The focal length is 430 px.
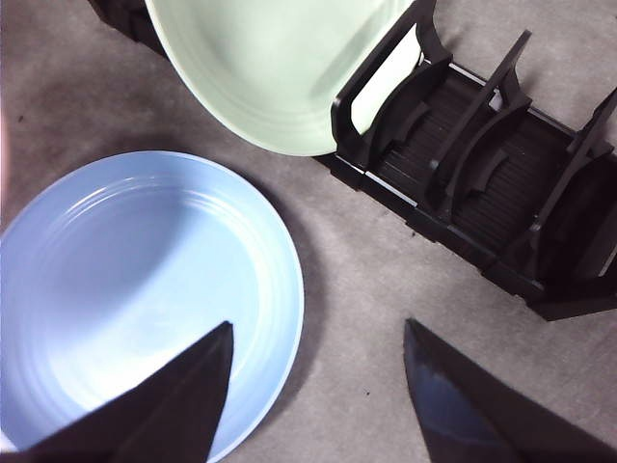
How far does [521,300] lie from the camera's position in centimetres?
27.8

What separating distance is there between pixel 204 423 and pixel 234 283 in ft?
0.60

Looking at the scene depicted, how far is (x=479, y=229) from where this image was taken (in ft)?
0.92

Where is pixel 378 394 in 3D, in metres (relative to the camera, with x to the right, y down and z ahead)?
(0.038, 0.100, 0.265)

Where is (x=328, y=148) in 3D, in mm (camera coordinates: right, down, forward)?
(7, -51, 269)

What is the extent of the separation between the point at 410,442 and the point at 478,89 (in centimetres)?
23.5

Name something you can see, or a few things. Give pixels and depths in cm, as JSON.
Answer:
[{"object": "green plate", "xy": [281, 68], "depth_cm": 27.2}, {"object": "blue plate", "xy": [136, 290], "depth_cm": 28.0}, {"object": "rack", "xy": [482, 164], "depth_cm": 28.9}]

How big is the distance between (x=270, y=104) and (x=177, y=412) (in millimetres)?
212

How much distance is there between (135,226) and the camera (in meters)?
0.29

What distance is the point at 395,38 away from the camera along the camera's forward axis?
25.7 cm

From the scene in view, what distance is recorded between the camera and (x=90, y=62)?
33.8 cm

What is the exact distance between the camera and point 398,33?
25.7 cm

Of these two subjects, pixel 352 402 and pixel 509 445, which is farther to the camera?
pixel 352 402

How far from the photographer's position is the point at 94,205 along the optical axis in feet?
0.95

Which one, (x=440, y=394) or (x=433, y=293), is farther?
(x=433, y=293)

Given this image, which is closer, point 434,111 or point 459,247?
point 459,247

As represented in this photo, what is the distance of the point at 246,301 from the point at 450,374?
203mm

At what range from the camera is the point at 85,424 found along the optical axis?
74 millimetres
